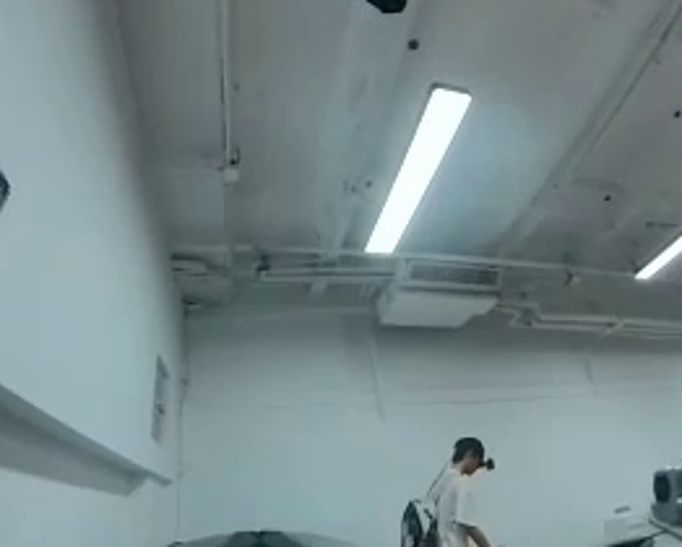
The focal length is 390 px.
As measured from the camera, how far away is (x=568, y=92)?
2.67 m

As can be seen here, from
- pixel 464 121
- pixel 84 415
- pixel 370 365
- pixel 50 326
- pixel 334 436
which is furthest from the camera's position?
pixel 370 365

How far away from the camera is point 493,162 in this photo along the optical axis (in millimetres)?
3092

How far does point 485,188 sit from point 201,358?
2.83 metres

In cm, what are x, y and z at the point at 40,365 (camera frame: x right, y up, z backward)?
(-82.0, -22.7, -86.1)

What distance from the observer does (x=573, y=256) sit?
4348 mm

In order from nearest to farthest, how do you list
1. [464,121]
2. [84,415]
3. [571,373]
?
1. [84,415]
2. [464,121]
3. [571,373]

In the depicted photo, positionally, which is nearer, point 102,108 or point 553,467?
point 102,108

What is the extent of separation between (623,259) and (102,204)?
5.33 meters

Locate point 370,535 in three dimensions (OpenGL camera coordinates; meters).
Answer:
(0.313, -2.114, -2.783)

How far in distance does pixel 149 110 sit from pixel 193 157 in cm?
39.6

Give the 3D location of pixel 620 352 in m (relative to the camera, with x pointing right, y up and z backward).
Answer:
(3.631, -0.869, -4.604)

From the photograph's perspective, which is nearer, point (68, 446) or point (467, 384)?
point (68, 446)

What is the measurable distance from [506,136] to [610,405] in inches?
132.28

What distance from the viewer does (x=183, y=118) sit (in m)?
2.13

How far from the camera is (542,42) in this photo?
2364mm

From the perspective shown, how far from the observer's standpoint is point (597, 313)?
4405 millimetres

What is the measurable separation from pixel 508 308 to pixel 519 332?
0.65 m

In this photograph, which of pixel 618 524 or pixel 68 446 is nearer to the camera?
pixel 68 446

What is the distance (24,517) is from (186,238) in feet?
7.43

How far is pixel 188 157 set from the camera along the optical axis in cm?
231.5

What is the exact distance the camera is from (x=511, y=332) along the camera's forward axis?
4.29 metres

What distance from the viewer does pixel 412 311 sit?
368.3cm
